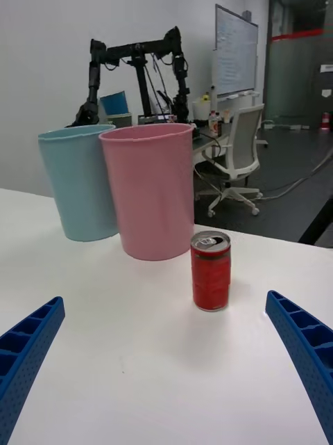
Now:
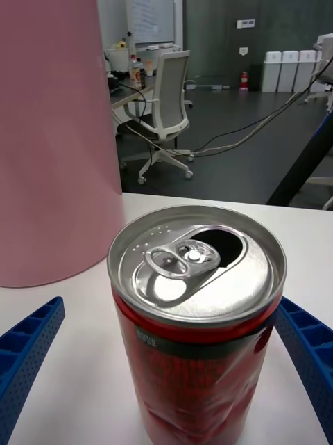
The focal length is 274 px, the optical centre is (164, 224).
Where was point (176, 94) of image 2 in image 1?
[249, 140]
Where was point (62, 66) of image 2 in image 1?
[178, 181]
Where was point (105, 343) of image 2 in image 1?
[181, 282]
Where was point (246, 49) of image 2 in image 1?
[329, 90]
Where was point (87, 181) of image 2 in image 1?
[181, 220]
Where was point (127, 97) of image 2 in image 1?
[205, 145]
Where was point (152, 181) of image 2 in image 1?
[220, 214]
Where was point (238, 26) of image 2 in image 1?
[322, 70]
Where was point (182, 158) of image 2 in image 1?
[251, 195]
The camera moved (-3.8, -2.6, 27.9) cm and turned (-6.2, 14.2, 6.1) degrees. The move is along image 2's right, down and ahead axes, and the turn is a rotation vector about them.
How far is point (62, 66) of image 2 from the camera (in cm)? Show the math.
Same point in image 1: (178, 181)
Lens distortion: small
Corrected for the turn = (178, 181) rotated by (6.2, -14.2, -6.1) degrees = (102, 151)
Disparity in y = 151 - 66 = 85 px
Pixels from centre = 151 - 224 = -73 px
Depth = (focal length * move down - pixels from centre * move ahead) / disparity = (274 * (-2.6) - (-73) * 27.9) / 85 = (-712.4 - (-2036.7)) / 85 = 1324.3 / 85 = 15.6 cm
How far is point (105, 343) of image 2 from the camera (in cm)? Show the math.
Same point in image 1: (181, 282)
Lens distortion: small
Corrected for the turn = (181, 282) rotated by (6.2, -14.2, -6.1) degrees = (117, 254)
Disparity in y = 254 - 343 = -89 px
Pixels from centre = 254 - 224 = 30 px
Depth = (focal length * move down - pixels from centre * move ahead) / disparity = (274 * (-2.6) - 30 * 27.9) / (-89) = (-712.4 - 837) / (-89) = -1549.4 / (-89) = 17.4 cm
